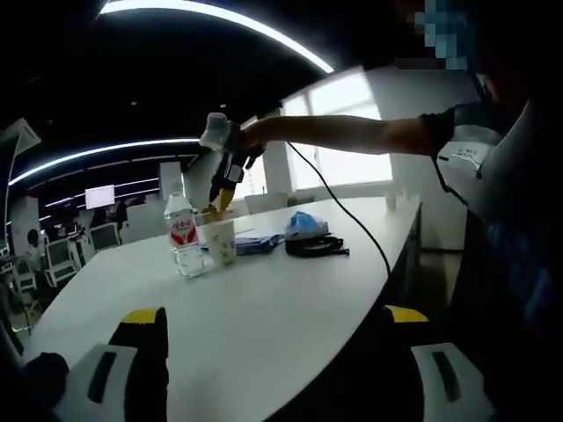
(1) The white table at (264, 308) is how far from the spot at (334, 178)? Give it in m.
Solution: approx. 2.755 metres
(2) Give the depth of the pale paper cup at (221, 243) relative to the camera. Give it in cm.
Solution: approx. 35.5 centimetres
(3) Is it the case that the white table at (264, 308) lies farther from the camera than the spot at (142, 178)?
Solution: no
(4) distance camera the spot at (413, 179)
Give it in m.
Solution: approx. 1.829 metres
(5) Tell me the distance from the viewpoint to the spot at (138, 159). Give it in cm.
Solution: approx. 417.0 centimetres
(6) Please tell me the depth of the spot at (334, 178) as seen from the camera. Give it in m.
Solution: approx. 2.697 metres
